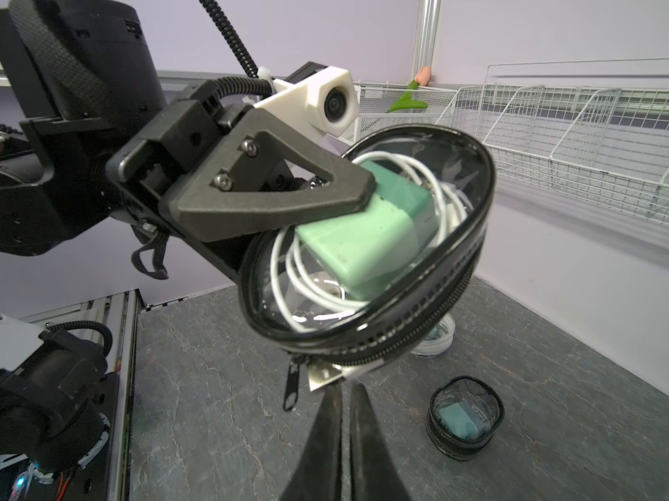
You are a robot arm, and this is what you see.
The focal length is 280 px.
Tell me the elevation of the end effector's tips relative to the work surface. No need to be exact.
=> The tips are 30 cm up.
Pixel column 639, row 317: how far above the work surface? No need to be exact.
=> It's 8 cm up.
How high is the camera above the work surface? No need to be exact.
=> The camera is at 39 cm.
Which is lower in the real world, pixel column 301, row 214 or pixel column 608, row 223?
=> Pixel column 608, row 223 is lower.
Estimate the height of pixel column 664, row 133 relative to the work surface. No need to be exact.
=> Its height is 34 cm.
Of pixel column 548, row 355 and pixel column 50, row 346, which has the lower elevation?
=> It's pixel column 548, row 355.
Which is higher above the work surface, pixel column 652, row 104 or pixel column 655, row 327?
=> Pixel column 652, row 104 is higher.
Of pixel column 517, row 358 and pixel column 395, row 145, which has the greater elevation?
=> Pixel column 395, row 145 is higher.
